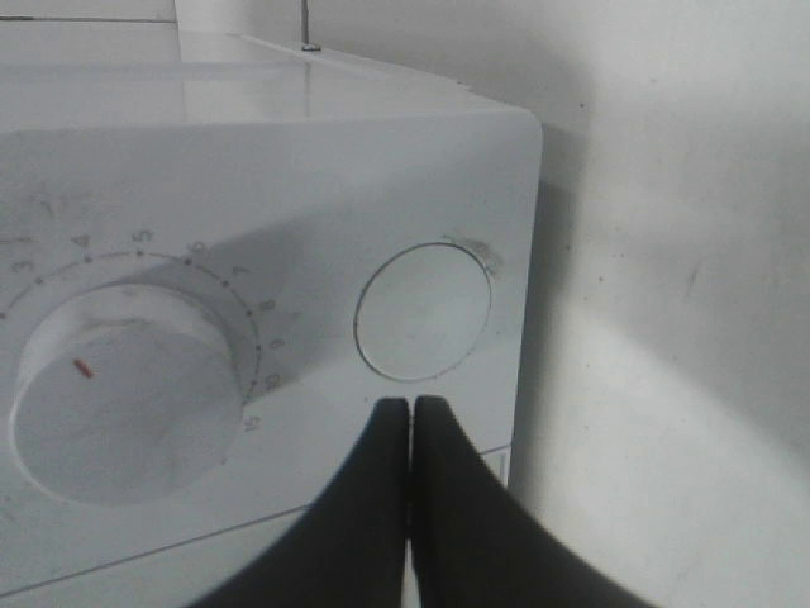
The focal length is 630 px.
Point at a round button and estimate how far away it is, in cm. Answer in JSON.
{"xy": [420, 313], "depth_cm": 14.8}
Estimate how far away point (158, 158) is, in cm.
11.3
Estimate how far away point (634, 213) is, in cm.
14.6
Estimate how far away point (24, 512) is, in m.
0.126
